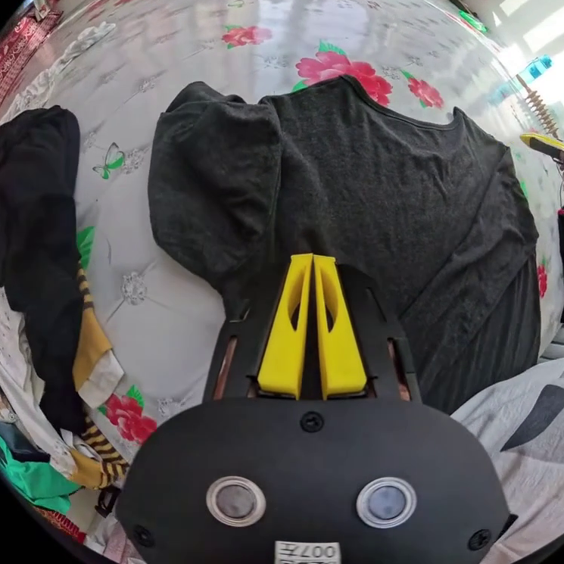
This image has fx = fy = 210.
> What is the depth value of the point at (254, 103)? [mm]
208 millimetres
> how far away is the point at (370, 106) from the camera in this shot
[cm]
21.2 centimetres
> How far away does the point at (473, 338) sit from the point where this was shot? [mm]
221 millimetres
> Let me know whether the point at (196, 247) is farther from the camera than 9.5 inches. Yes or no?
no
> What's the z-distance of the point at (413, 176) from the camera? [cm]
21.6 centimetres
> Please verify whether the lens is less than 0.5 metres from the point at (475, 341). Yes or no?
yes
